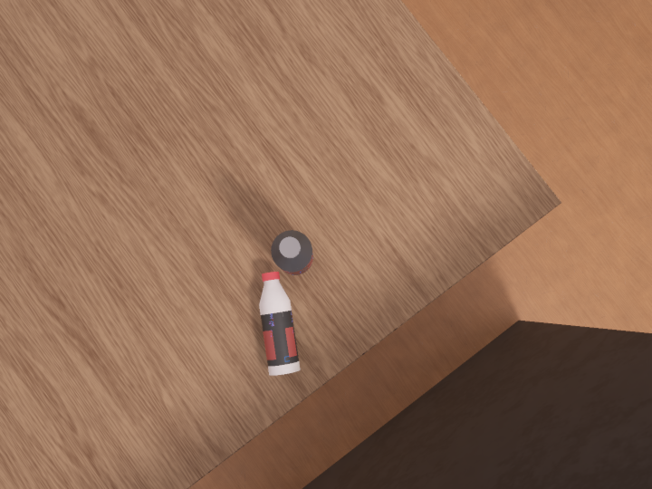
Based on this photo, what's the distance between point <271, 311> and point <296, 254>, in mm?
171 millimetres
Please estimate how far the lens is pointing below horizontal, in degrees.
84°
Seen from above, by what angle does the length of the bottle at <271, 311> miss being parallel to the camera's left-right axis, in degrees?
81°
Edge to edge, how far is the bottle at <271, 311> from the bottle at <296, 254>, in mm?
6 millimetres
